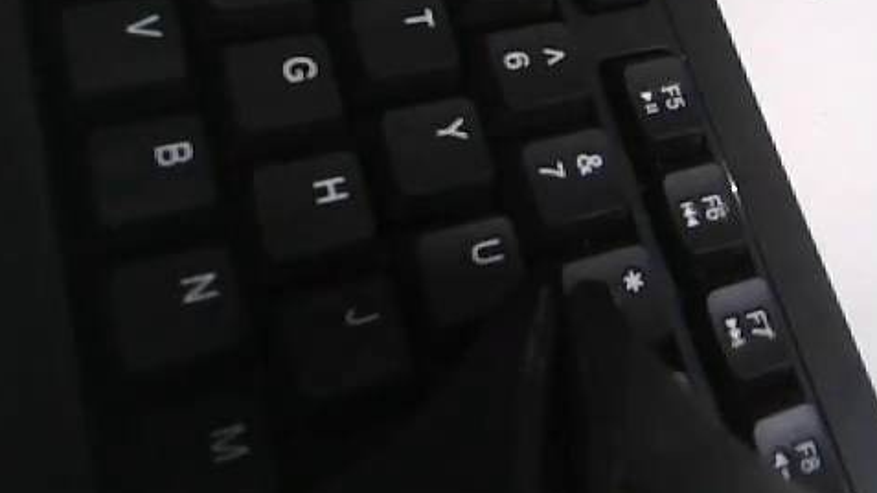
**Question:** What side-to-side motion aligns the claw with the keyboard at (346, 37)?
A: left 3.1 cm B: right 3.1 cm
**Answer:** A: left 3.1 cm

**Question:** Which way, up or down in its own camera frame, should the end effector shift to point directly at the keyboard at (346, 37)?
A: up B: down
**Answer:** A: up

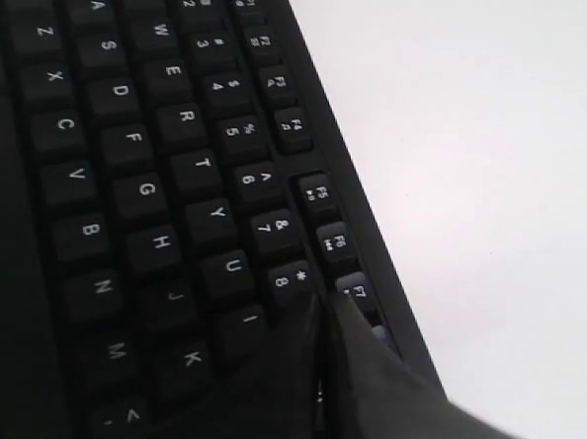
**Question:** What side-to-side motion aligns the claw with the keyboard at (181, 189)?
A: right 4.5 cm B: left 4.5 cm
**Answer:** B: left 4.5 cm

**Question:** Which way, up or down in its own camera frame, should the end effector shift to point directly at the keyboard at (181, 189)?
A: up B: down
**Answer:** A: up

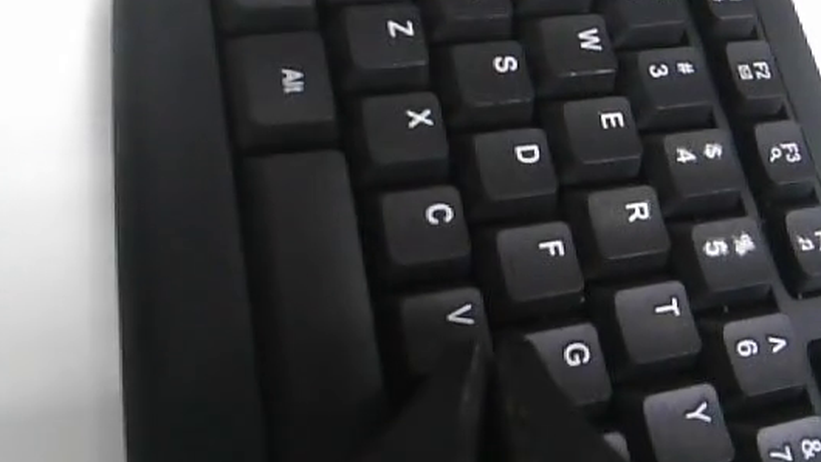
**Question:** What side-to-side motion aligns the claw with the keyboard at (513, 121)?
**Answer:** Right 0.6 cm

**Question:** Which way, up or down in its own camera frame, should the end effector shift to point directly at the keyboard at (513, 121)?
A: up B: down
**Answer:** A: up

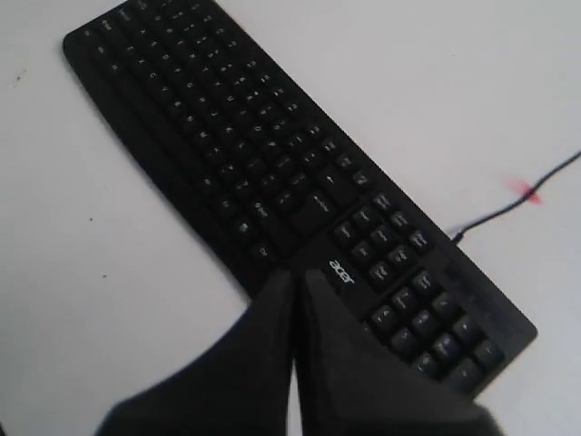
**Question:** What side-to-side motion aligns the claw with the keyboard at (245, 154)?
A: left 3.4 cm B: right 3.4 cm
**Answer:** A: left 3.4 cm

